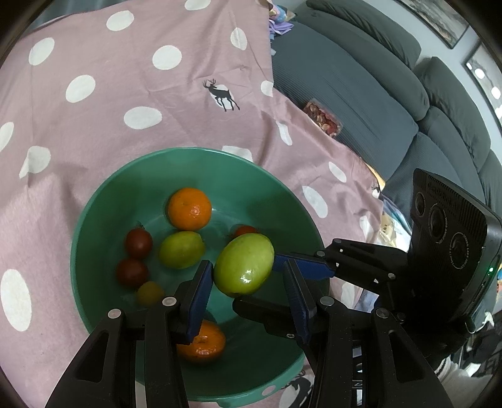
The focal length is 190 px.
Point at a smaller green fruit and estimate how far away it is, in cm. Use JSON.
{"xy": [182, 249], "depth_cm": 16.4}
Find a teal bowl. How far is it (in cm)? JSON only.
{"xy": [104, 195], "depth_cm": 11.8}
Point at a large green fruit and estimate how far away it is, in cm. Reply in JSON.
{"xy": [244, 264], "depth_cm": 10.9}
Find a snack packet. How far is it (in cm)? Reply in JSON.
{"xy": [323, 121], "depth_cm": 47.1}
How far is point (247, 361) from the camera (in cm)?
12.5
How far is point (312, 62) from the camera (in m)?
0.47
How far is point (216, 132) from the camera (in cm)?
31.6
